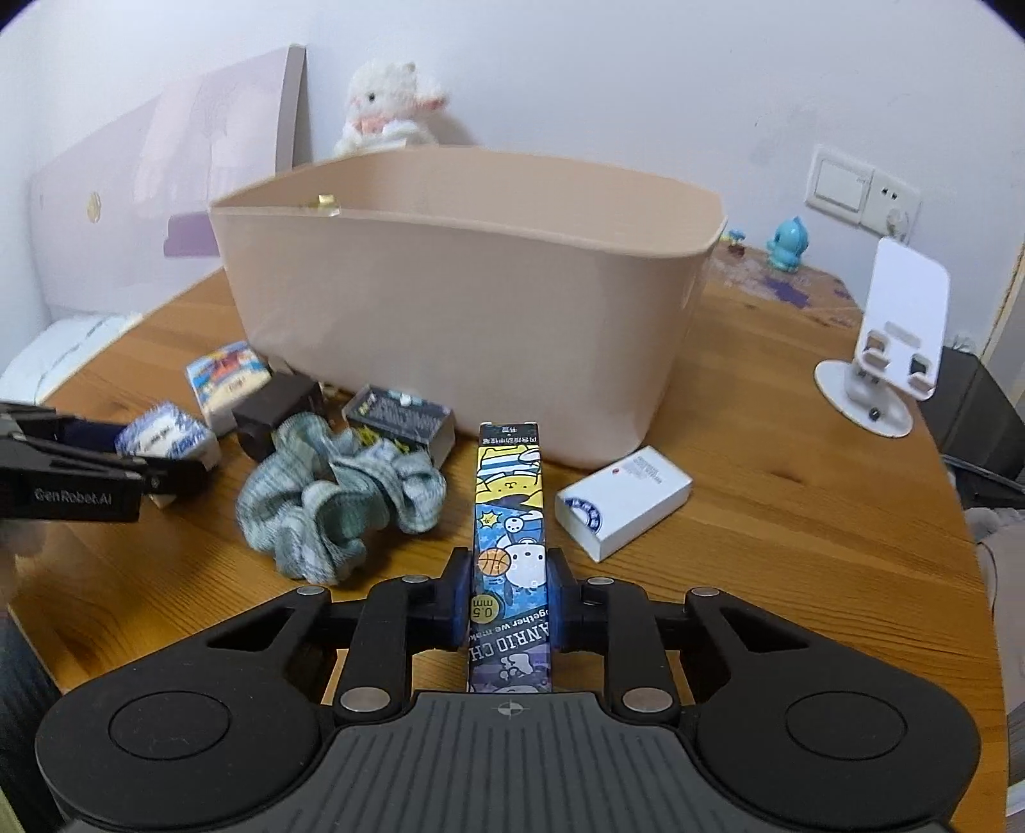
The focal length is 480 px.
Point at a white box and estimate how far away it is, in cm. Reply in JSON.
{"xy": [622, 500], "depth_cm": 20.0}
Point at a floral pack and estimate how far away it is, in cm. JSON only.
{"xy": [167, 436], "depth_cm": 20.6}
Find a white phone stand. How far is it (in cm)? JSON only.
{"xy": [891, 346], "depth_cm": 23.4}
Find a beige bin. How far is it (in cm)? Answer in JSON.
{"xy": [449, 308], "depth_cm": 19.1}
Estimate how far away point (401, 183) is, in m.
0.354
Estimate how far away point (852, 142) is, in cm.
39.2
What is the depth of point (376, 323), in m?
0.212
